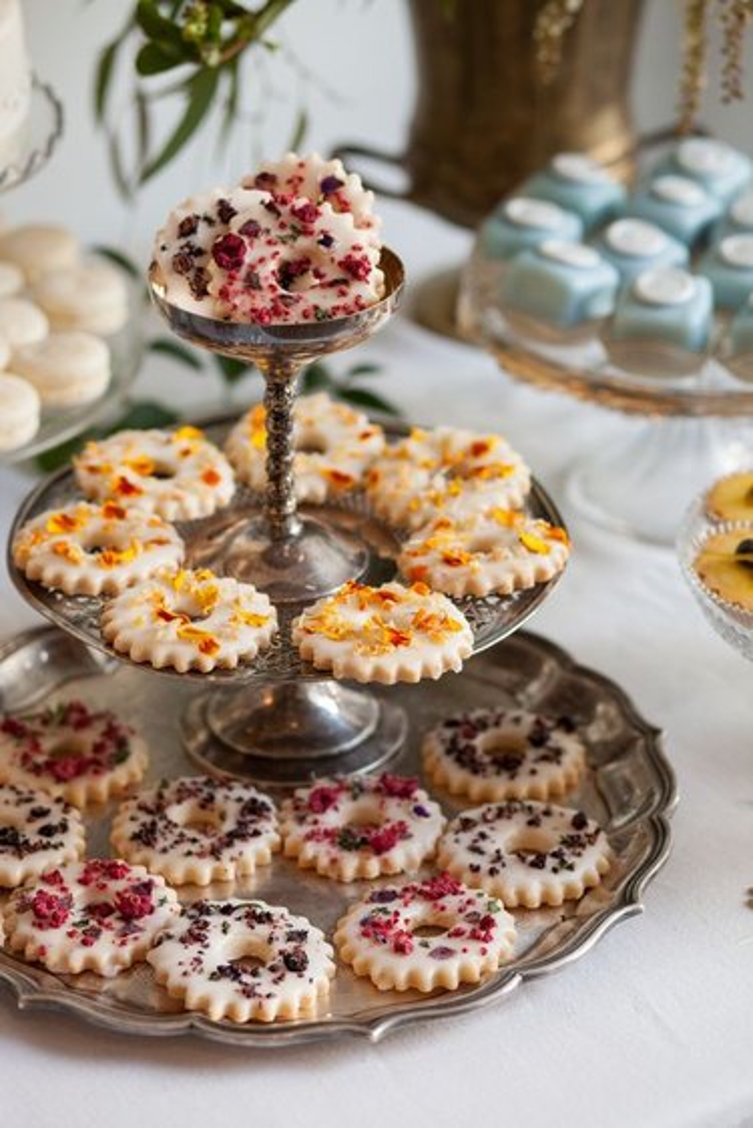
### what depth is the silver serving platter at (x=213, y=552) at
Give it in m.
1.17

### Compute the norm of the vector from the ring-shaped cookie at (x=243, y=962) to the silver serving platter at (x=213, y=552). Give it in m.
0.17

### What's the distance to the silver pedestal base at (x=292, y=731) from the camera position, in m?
1.21

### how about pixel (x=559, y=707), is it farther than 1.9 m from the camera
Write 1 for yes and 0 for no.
0

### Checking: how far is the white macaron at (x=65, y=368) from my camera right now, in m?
1.32

